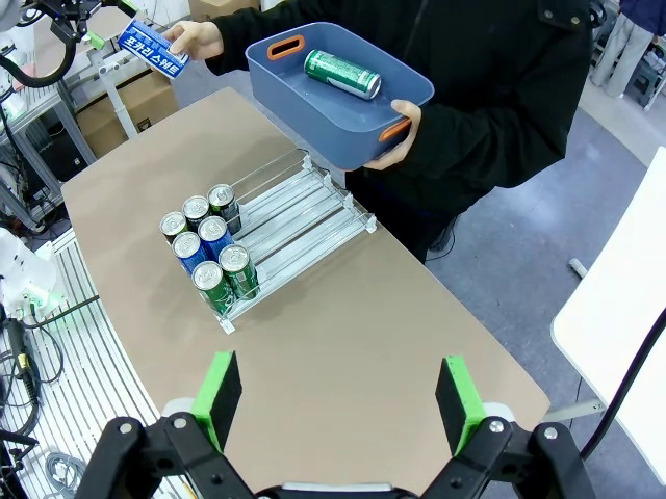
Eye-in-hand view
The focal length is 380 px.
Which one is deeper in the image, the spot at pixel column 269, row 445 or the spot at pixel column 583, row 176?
The spot at pixel column 583, row 176.
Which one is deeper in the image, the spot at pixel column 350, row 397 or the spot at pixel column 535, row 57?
The spot at pixel column 350, row 397.
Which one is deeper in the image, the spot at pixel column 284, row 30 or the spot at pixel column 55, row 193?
The spot at pixel column 55, row 193.
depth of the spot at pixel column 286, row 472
56.9 cm.
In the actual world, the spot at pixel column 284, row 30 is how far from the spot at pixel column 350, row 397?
72.4 cm.
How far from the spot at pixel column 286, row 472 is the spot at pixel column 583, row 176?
250.7 cm.
